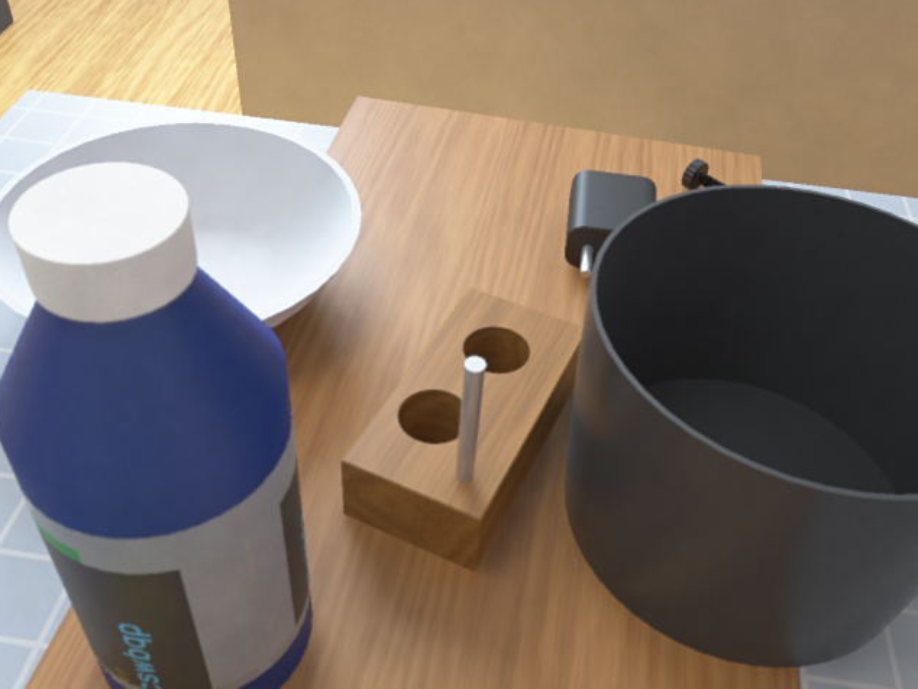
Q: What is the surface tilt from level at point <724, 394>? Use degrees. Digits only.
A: 0
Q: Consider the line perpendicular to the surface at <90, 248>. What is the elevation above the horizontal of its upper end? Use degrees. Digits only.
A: 90
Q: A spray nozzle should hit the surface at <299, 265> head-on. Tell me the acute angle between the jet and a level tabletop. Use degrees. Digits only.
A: 55
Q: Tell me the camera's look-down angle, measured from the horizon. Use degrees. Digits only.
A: 44
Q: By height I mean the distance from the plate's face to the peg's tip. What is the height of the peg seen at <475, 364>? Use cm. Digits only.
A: 4.6
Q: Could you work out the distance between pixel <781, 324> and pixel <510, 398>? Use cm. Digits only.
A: 9.9
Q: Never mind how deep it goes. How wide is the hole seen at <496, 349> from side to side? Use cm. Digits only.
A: 2.3
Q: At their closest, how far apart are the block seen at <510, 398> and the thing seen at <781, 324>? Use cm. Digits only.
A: 0.8
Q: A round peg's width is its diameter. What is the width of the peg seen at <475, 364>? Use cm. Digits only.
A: 0.5
